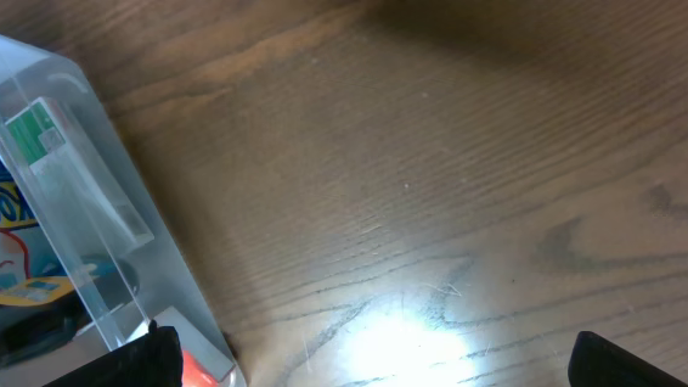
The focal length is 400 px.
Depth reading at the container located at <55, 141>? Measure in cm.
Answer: 27 cm
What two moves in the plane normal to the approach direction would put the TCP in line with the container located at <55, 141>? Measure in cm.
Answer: 22 cm to the left / 1 cm up
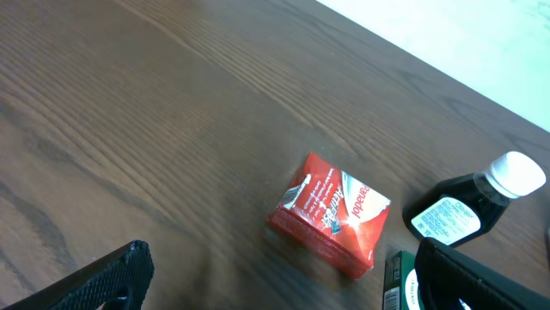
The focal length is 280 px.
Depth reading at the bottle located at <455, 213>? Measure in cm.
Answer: 23 cm
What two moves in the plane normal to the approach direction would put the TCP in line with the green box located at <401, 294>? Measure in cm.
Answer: 9 cm to the right / 11 cm down
